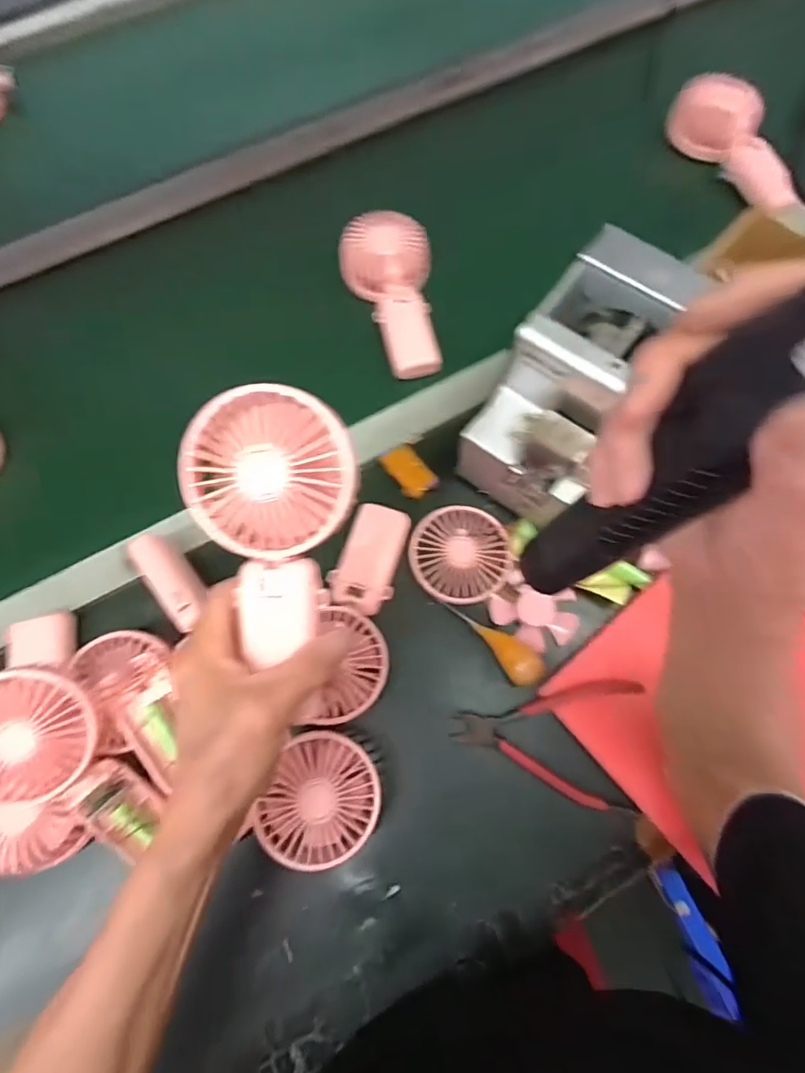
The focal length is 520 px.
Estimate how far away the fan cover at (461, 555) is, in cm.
46.1
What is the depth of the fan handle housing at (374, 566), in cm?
45.1
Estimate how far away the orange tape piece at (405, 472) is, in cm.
48.8
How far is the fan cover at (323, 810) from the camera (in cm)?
37.8
